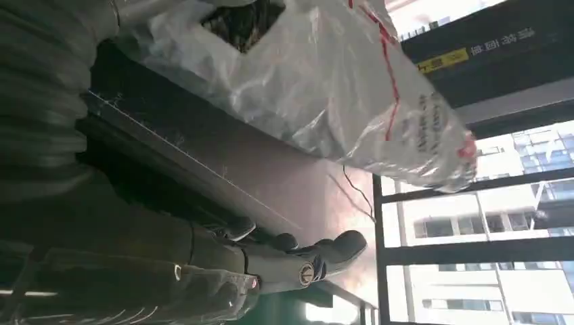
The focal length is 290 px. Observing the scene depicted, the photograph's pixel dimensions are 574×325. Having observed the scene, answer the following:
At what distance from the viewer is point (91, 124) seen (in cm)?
16.7

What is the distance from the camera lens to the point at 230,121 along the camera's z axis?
0.271 m

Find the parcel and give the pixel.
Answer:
(325, 88)

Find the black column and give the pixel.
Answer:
(501,61)

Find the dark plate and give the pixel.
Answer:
(224, 156)

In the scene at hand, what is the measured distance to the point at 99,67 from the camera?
17.2 cm
